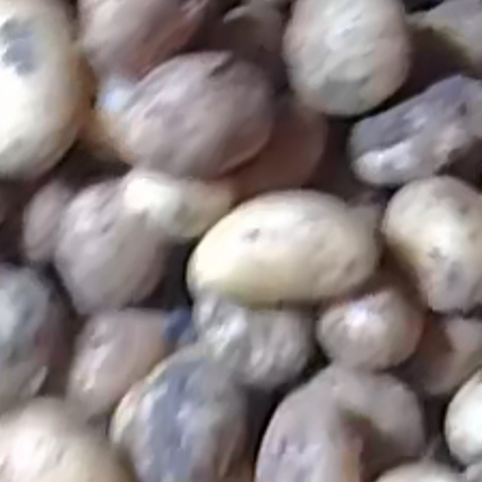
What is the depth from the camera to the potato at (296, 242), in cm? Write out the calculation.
Edge pixels: (191, 255), (380, 255)
True size across the view ≈ 7.1 cm
Apparent size = 380 - 191 = 189 px
Focal length ≈ 1220 px
Depth = focal length · true size / apparent size = 1220 · 7.1 / 189 = 45.8 cm
